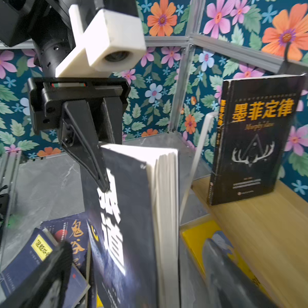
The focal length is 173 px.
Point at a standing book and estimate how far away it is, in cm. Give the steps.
Pixel: (253, 139)
Endpoints: (246, 198), (265, 77)
Span in the image = √((265 − 246)² + (198 − 77)²) = 122 px
True span ≈ 21.2 cm
Depth = focal length × true span ÷ span in the image = 173 × 21.2 ÷ 122 = 30.1 cm
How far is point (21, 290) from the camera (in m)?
0.061
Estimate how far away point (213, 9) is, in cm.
59.4
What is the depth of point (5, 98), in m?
0.622
